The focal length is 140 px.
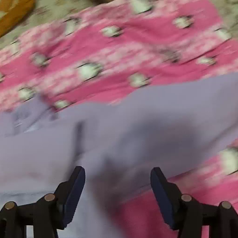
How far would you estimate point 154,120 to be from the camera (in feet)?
0.65

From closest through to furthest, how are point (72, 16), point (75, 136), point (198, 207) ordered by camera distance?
point (198, 207), point (75, 136), point (72, 16)

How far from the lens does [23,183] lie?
0.17 meters

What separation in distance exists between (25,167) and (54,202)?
18.5cm

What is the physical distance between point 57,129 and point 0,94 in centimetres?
26.3

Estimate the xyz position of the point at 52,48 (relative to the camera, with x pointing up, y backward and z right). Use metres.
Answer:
(0.168, -0.278, -0.153)

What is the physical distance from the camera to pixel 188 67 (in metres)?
0.28

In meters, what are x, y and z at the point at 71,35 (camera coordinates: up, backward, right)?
(0.195, -0.276, -0.107)

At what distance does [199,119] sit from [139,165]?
0.11 meters

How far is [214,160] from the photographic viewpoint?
6.05 inches

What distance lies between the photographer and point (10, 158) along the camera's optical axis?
0.22 metres

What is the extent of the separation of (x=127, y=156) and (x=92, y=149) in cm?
4.9

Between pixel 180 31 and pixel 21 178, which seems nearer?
pixel 21 178

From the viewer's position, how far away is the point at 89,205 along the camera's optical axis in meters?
0.14

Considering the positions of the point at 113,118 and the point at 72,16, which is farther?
the point at 72,16

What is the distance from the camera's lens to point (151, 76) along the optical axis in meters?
0.29

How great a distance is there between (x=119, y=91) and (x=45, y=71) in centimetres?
18.1

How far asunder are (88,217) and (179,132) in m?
0.15

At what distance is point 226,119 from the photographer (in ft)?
0.56

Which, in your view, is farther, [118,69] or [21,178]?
[118,69]

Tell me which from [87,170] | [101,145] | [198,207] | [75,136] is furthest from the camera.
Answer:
[75,136]

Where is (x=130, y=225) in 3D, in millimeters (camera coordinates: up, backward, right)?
(-115, -124, 14)

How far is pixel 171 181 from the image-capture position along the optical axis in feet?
0.51
